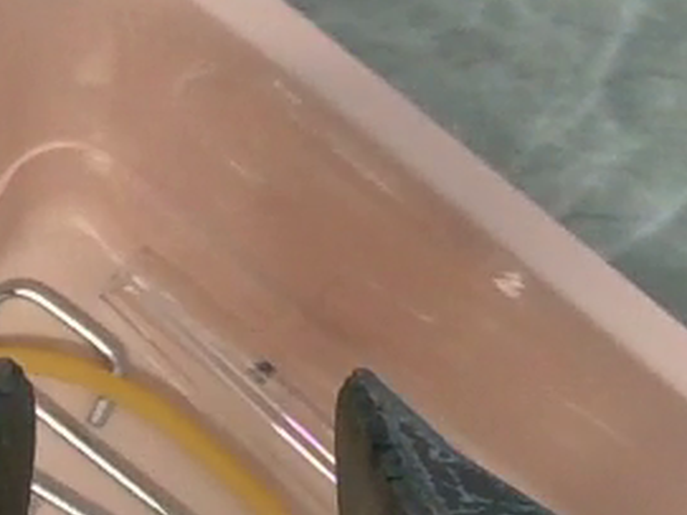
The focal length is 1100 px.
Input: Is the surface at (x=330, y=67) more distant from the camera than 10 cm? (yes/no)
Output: yes
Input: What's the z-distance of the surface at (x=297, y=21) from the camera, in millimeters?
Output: Maybe 205 mm.
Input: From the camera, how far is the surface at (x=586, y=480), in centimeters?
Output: Around 27.7 cm.
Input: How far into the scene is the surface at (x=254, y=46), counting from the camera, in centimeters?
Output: About 20.2 cm.
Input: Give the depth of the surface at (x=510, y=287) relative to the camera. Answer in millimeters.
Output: The depth is 217 mm.
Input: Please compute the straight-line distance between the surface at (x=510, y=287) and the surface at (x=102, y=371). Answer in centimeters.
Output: My estimate is 14.6 cm.
